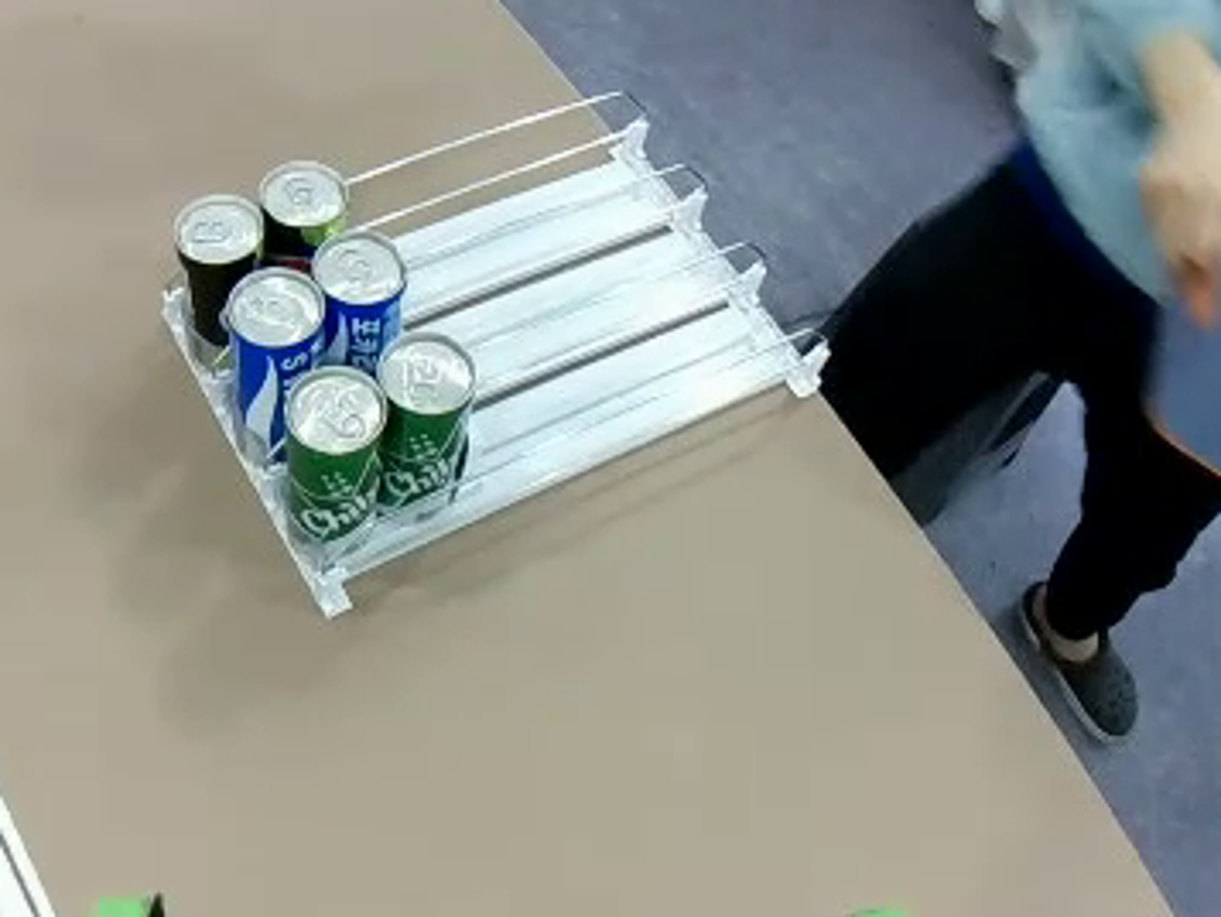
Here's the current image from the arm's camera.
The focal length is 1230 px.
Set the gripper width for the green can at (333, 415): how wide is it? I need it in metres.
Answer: 0.046 metres.
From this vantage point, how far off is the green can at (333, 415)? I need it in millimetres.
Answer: 616 millimetres.
